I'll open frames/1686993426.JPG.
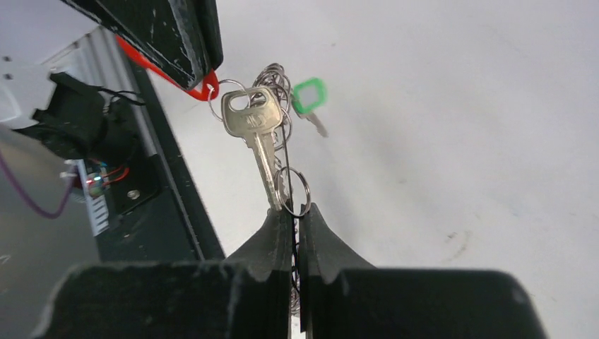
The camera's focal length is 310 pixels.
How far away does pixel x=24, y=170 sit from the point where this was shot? Roughly 50.9 centimeters.
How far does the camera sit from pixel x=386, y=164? Roughly 36.7 centimeters.
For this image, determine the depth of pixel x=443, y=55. Roughly 40.1 centimeters.
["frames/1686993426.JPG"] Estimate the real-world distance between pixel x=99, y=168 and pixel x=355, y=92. Roughly 39.1 centimeters.
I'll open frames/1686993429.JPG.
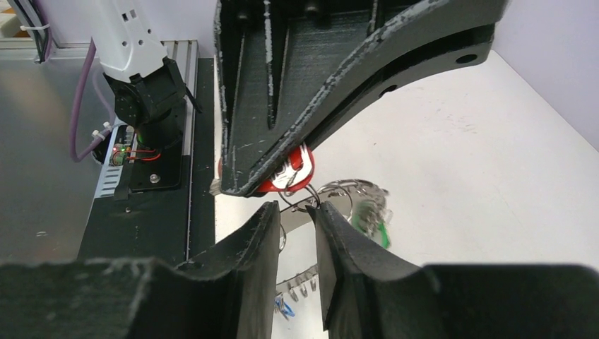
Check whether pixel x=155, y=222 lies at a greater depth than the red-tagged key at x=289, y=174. Yes.
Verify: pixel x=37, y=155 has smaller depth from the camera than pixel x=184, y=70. Yes.
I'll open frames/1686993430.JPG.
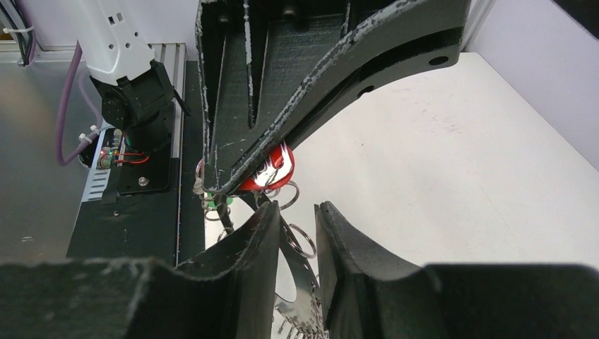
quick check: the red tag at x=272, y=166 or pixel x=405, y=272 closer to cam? Pixel x=405, y=272.
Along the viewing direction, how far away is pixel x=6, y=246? Roughly 37.5 centimeters.
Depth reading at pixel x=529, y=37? Roughly 66.2 centimeters.
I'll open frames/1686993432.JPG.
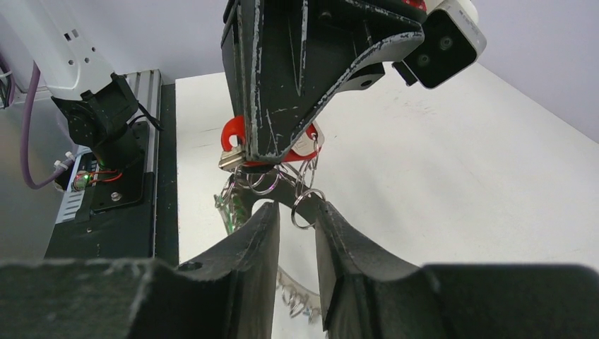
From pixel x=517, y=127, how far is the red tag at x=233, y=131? Roughly 61.0 centimeters.
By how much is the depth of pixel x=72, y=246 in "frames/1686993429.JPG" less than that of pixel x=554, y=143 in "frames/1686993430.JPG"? 21.8 centimeters.
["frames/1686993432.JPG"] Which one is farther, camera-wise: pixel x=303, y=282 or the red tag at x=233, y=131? Pixel x=303, y=282.
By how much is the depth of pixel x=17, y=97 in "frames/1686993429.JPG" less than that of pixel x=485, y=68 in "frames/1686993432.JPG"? 17.4 centimeters.
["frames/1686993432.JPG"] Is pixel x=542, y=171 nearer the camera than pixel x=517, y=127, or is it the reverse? Pixel x=542, y=171.
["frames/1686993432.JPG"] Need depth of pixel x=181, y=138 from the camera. Roughly 54.6 centimeters.
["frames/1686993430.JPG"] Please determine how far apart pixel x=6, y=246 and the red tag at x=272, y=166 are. Roughly 43.6 centimeters.
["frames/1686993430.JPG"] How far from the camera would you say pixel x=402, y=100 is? Roughly 63.7 centimeters.
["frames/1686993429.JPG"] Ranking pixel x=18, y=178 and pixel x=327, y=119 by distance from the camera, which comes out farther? Pixel x=18, y=178.
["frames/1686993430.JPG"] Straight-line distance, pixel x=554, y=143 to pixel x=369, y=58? Roughly 68.3 centimeters.
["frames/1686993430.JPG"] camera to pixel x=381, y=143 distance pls Roughly 55.3 centimeters.
